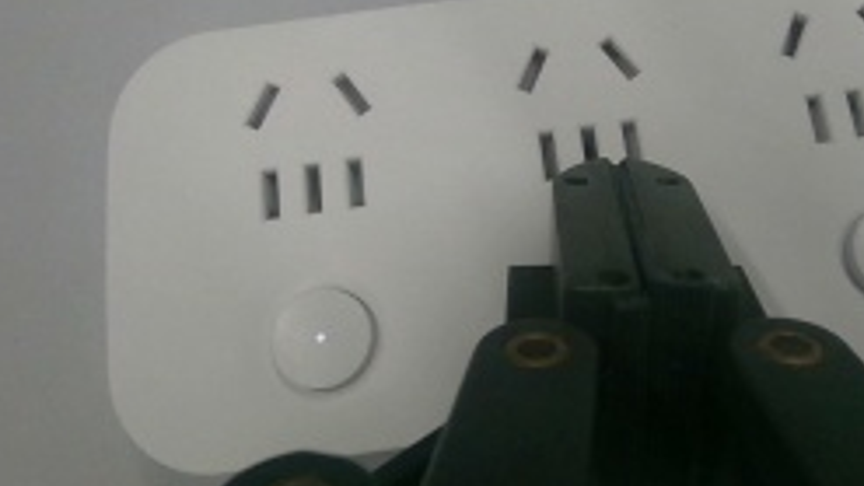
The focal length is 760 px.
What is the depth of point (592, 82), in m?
0.120
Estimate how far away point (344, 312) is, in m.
0.108
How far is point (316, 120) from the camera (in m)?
0.118
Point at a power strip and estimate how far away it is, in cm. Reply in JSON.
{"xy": [438, 103], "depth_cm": 11.9}
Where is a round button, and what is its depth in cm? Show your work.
Location: (323, 337)
Edges: (274, 339), (376, 339)
Size in pixels = 376 - 274 = 102 px
True size ≈ 1.4 cm
Distance = focal length × true size / size in pixels = 760 × 1.4 / 102 = 10.4 cm
